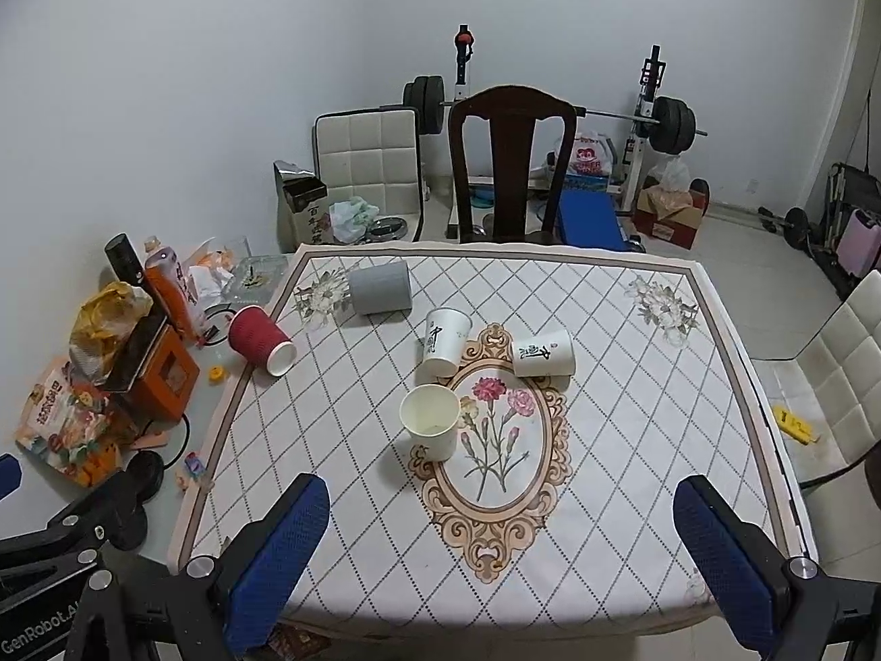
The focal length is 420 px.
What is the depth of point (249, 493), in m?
0.485
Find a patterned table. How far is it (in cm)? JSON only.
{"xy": [605, 474], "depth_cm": 53.7}
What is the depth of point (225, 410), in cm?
56.8
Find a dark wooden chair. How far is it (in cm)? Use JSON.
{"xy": [510, 163], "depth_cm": 129.6}
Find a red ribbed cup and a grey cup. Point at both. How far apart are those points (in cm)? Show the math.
Red ribbed cup: at (261, 338), depth ≈ 58.2 cm
Grey cup: at (380, 287), depth ≈ 66.5 cm
Offset across the image ≈ 19.9 cm
Depth offset = 66.5 − 58.2 = 8.3 cm
Distance = √(offset across the image² + depth offset²) = √(19.9² + 8.3²) = 21.6 cm
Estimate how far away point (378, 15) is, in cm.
158.8
